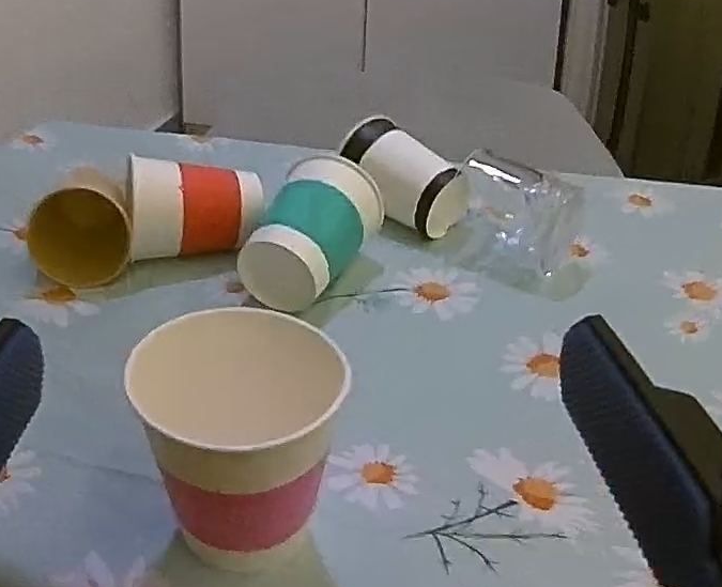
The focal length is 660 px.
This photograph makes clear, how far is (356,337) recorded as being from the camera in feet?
1.29

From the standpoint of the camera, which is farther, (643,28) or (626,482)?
(643,28)

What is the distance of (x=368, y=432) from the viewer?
1.075 ft

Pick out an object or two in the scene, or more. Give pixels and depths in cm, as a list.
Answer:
- pink-banded cup (239, 438): 20.8 cm

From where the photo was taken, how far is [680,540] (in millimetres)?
77

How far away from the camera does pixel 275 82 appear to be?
1697 millimetres

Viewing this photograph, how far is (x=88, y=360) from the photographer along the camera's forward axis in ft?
1.15

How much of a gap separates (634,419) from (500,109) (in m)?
0.90

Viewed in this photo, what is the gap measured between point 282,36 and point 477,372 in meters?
1.47

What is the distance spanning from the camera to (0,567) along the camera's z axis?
0.23m

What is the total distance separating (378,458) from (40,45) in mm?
1114

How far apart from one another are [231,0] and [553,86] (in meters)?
0.89

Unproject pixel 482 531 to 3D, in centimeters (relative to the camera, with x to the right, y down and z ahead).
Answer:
(5.5, 10.8, 27.6)

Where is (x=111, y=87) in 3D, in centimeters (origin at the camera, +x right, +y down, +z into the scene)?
(-58.2, -46.8, 139.5)

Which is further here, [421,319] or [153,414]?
[421,319]

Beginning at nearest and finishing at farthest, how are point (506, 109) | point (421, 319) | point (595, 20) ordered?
point (421, 319), point (506, 109), point (595, 20)

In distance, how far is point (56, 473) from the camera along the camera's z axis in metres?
0.28

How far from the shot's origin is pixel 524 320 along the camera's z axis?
0.41 meters
